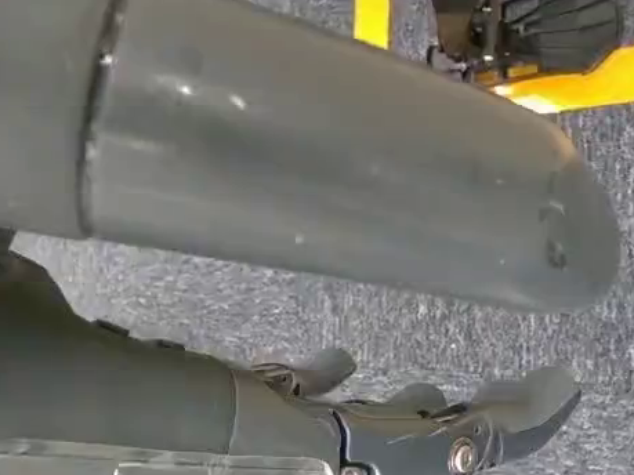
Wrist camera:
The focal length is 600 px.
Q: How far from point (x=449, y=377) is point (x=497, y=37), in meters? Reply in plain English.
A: The vector from point (x=497, y=37) to point (x=449, y=377) has a length of 0.405 m.
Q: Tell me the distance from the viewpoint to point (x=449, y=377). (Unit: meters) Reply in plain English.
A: Point (x=449, y=377) appears at a camera distance of 0.720 m.
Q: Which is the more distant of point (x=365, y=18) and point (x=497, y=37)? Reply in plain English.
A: Between point (x=365, y=18) and point (x=497, y=37), the one lying at greater depth is point (x=365, y=18).
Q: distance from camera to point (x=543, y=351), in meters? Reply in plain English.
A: Point (x=543, y=351) is at a depth of 0.642 m.
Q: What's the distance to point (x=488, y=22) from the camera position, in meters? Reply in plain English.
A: Relative to the camera, point (x=488, y=22) sits at a depth of 0.605 m.
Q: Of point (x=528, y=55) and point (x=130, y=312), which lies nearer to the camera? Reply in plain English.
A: Measured from the camera, the closer of point (x=528, y=55) and point (x=130, y=312) is point (x=528, y=55).
